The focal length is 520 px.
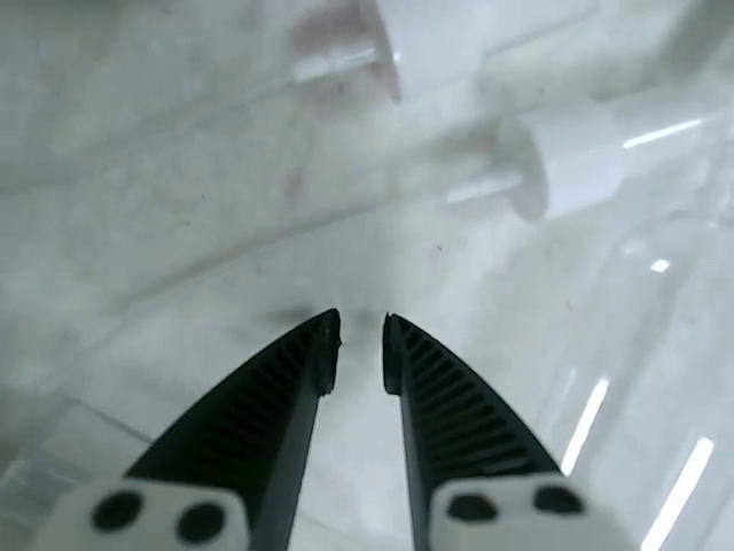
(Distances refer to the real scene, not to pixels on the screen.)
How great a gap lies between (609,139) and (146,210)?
10.3cm

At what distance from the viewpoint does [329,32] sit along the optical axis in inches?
4.54

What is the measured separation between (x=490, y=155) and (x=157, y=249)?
0.082 meters

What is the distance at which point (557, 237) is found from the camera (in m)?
0.131

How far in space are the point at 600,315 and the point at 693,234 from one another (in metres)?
0.031

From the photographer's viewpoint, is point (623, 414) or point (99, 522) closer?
point (99, 522)

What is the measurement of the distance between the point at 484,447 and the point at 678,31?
10.8 centimetres

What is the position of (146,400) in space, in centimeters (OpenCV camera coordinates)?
(-5.8, 3.1, 13.1)

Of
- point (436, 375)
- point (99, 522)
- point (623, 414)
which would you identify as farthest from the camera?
point (623, 414)

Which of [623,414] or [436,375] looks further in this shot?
[623,414]

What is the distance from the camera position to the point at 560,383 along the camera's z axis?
0.142 meters

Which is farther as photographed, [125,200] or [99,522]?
[125,200]

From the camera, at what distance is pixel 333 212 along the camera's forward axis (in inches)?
4.90

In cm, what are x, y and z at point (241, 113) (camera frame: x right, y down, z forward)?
(-3.1, -3.7, 11.7)

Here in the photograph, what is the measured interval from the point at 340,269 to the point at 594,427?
8.5cm

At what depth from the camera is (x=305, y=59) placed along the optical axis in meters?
0.116

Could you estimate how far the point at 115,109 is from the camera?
0.375 ft

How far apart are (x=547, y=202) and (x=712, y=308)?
0.227 ft

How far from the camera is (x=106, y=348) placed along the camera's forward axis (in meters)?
0.126

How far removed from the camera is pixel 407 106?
121mm

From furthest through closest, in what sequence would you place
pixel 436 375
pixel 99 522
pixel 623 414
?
1. pixel 623 414
2. pixel 436 375
3. pixel 99 522

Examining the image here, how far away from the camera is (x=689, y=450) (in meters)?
0.152

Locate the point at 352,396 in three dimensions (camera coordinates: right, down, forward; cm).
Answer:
(-0.7, 3.2, 13.6)
